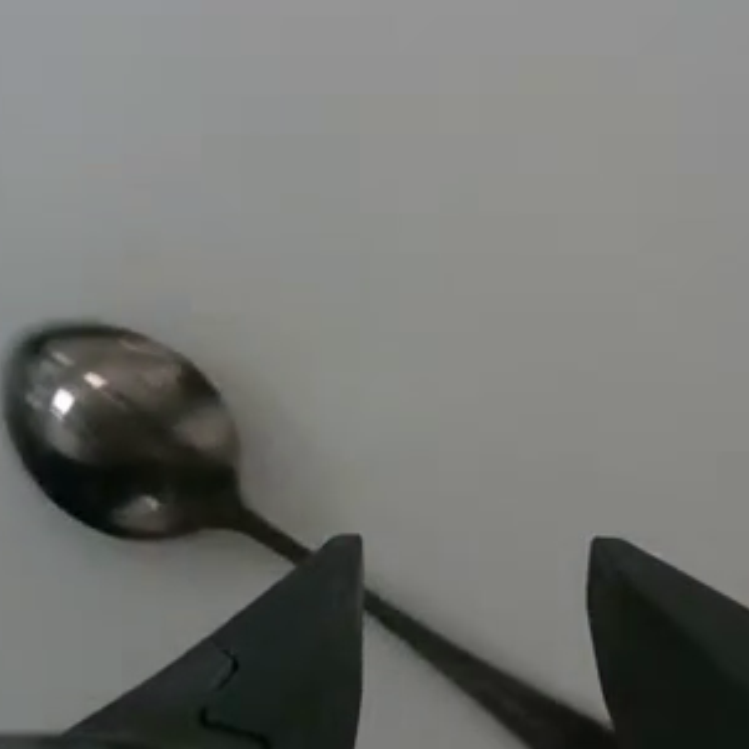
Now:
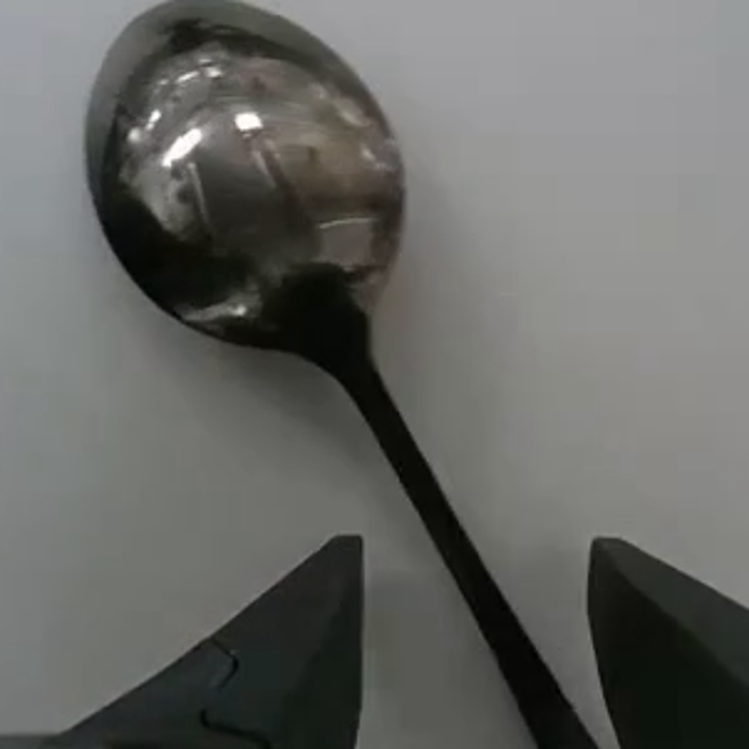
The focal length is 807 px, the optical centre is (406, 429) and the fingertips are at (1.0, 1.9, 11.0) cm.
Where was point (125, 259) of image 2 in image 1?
[54, 496]
